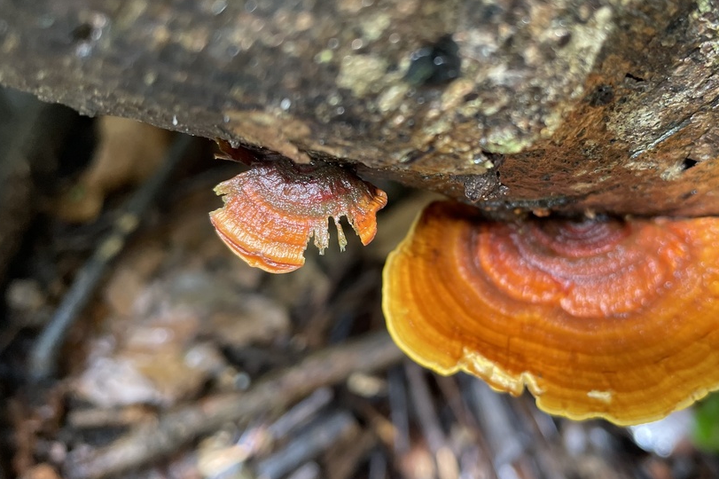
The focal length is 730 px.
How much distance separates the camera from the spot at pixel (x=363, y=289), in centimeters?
16.8 cm
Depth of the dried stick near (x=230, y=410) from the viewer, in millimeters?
145 mm
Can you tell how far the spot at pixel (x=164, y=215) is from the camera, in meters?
0.160 m
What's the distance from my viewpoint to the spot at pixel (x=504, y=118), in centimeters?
7.2 cm
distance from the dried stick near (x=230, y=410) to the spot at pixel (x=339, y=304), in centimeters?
3.3 cm
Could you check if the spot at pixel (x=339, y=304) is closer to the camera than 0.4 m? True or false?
true
